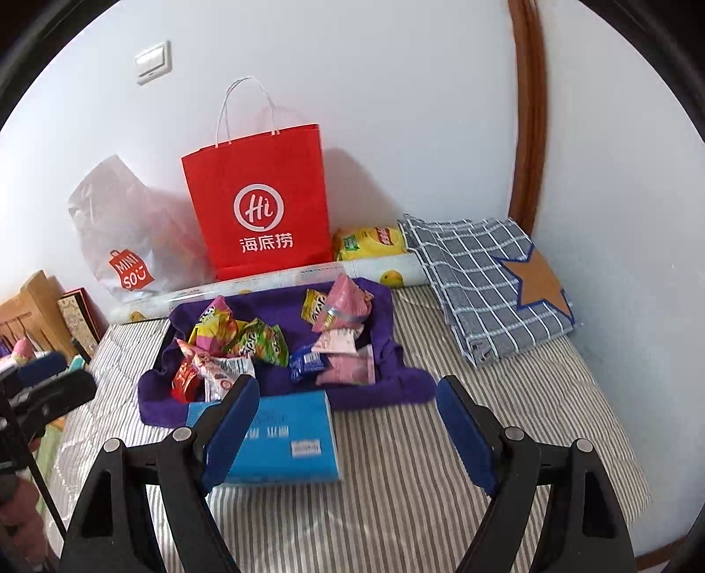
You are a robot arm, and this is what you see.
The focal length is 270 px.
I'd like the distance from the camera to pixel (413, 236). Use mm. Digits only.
455
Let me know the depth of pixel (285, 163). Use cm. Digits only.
37.3
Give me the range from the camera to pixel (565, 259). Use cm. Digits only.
46.5
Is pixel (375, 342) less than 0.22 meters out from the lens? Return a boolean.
False
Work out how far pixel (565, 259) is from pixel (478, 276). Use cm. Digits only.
26.3
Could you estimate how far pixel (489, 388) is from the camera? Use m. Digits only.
0.303
